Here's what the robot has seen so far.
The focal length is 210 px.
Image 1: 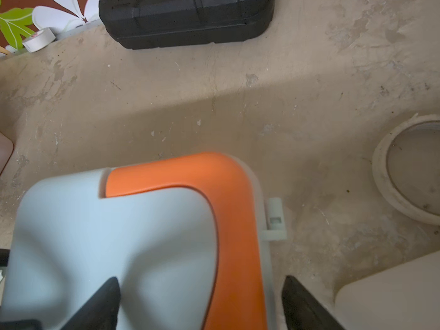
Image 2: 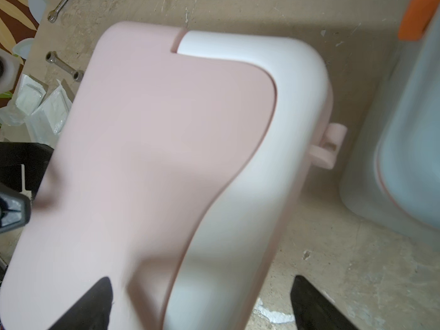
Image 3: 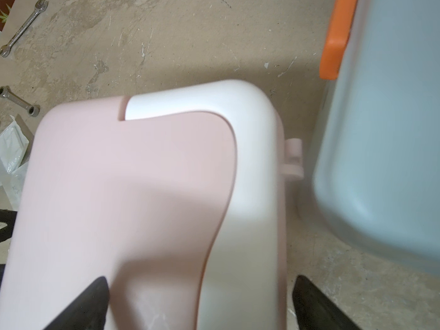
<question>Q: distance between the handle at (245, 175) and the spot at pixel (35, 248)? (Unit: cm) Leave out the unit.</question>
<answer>12.3</answer>
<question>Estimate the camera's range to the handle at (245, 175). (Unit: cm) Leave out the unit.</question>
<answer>8.8</answer>
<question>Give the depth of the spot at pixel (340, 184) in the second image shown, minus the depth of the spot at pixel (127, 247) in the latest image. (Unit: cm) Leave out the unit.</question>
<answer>12.2</answer>
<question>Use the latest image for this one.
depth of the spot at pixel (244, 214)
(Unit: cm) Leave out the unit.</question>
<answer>8.5</answer>
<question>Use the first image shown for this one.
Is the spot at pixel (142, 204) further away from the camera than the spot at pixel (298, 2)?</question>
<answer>Nope</answer>
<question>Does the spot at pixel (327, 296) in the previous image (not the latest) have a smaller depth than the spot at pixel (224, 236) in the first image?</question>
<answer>Nope</answer>
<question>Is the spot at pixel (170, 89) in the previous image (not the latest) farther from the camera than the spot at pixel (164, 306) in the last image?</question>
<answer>Yep</answer>
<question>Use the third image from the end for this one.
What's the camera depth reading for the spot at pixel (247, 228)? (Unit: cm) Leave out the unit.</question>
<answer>9.0</answer>
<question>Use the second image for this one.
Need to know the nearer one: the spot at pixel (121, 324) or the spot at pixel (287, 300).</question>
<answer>spot at pixel (121, 324)</answer>
